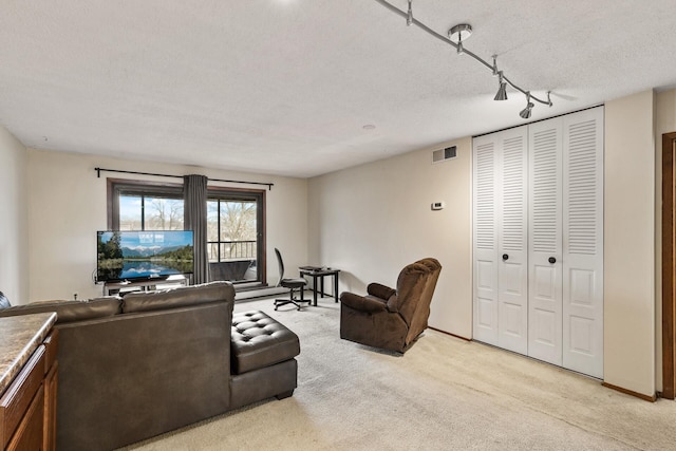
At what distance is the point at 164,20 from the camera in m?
1.65

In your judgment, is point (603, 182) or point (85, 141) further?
point (85, 141)

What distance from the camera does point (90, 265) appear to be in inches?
184

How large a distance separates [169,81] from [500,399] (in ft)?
11.7

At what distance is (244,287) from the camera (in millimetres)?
6195

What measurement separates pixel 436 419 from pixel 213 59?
9.55ft

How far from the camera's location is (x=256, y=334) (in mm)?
2676

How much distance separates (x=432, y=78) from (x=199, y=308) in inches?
92.7

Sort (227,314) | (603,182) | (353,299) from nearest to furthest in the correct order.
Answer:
(227,314)
(603,182)
(353,299)

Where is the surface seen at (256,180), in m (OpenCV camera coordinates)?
(-1.64, -0.91, 6.33)

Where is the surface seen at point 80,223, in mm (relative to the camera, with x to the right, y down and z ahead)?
(-3774, -31, 4629)

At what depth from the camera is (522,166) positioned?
3395 mm

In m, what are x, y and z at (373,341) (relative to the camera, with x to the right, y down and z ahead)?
(0.39, 1.28, 3.47)

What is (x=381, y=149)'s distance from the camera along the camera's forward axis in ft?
14.7

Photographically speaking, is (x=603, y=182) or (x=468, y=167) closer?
(x=603, y=182)

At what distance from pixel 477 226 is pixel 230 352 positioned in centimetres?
302

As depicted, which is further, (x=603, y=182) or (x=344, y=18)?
(x=603, y=182)

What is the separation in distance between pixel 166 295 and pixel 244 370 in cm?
79

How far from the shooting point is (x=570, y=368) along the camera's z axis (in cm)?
303

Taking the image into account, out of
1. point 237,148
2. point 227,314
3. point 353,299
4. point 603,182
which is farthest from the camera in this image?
point 237,148

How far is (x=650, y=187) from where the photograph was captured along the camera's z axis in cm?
254

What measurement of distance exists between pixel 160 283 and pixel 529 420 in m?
4.83

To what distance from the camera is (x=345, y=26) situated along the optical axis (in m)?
1.72
